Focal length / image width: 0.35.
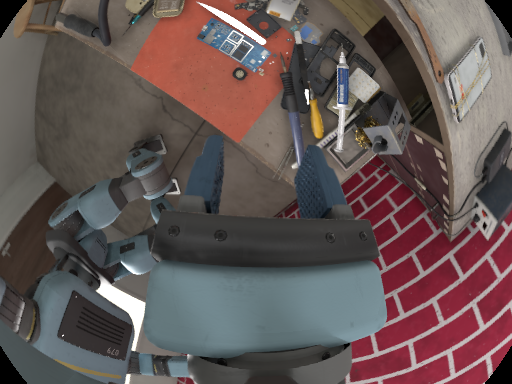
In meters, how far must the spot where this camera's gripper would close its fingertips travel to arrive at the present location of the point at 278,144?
0.163

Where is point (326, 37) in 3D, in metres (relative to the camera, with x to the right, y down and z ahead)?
(0.099, -0.217, 0.173)

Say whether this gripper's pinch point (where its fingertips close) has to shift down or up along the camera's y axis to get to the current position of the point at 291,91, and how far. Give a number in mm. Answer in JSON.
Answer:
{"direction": "up", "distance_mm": 110}

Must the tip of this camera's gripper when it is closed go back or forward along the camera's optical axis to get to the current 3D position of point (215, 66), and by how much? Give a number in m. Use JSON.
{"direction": "forward", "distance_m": 0.076}

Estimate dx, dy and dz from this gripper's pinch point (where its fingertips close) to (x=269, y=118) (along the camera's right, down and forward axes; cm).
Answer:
(1.5, -8.7, 12.6)

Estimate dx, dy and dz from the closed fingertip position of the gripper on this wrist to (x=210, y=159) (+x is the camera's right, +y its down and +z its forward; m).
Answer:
(-0.030, 0.006, -0.034)

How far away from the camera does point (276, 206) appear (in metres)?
1.237

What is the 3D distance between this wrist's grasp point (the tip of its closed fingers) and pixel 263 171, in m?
0.948

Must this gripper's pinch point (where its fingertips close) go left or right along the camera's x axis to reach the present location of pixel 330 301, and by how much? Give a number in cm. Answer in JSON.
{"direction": "right", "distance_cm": 2.1}

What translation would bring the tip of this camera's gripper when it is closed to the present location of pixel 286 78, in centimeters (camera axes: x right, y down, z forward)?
(3.4, -12.3, 6.9)

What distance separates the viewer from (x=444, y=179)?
0.719 feet

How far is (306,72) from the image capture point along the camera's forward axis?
0.197 meters

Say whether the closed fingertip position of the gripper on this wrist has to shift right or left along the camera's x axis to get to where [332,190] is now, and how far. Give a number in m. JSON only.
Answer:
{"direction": "right", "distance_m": 0.036}

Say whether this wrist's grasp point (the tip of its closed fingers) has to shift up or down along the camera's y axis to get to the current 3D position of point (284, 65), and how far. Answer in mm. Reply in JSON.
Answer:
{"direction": "up", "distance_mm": 141}

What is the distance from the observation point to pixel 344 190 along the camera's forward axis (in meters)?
0.872

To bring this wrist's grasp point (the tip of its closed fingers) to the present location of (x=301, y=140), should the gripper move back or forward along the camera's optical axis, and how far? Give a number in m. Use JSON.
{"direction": "forward", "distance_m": 0.124}

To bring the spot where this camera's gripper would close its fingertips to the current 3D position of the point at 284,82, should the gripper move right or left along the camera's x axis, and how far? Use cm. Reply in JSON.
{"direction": "right", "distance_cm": 3.2}

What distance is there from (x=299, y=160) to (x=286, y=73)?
0.436 feet
